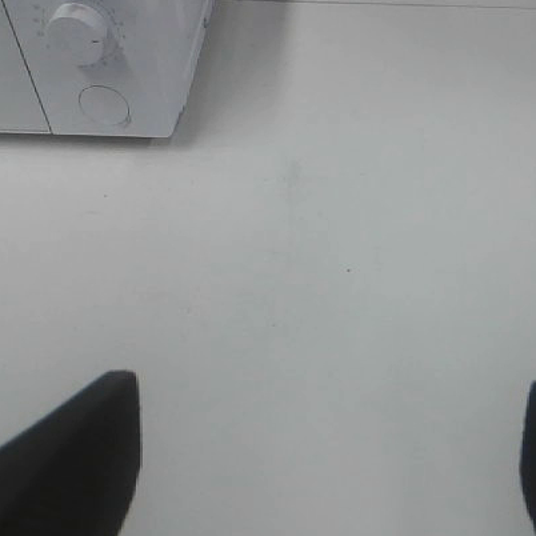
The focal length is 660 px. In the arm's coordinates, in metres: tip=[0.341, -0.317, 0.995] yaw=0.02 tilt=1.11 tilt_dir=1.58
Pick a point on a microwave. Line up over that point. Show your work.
Microwave: at (35, 43)
Going straight down, the gripper lands: below the image
Gap right in the image ≈ -0.191 m
Gap up in the image ≈ 0.343 m
Image right, in the arm's axes = (cos(yaw), sin(yaw)) = (cos(0.02), sin(0.02)) = (1.000, 0.020)
Image up, in the arm's axes = (-sin(yaw), cos(yaw)) = (-0.020, 1.000)
Move = gap right * image right + gap up * image up = -0.191 * (1.000, 0.020) + 0.343 * (-0.020, 1.000) = (-0.198, 0.339) m
Goal = tip + move = (0.341, -0.317) + (-0.198, 0.339) = (0.143, 0.022) m
Distance to move = sqrt((-0.198)^2 + 0.339^2) = 0.393 m
Lined up before the move (within 0.02 m)? 0.393 >= 0.02, so no
